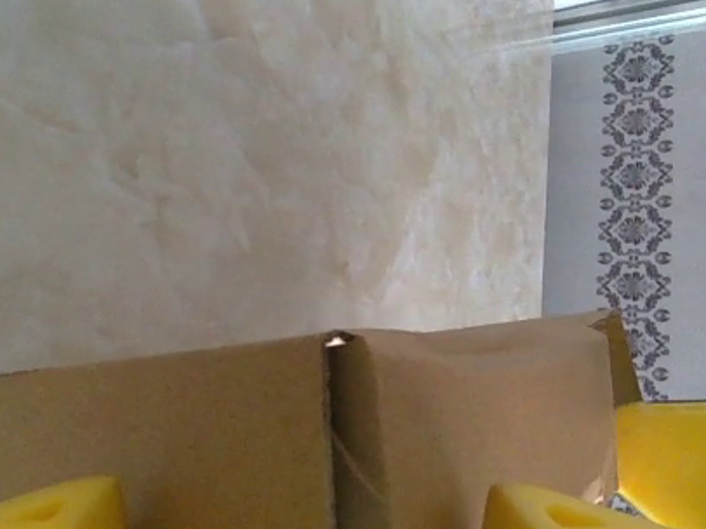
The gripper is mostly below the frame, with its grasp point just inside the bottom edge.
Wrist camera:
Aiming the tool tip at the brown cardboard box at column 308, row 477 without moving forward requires 0.000 metres to the right and 0.014 metres up.
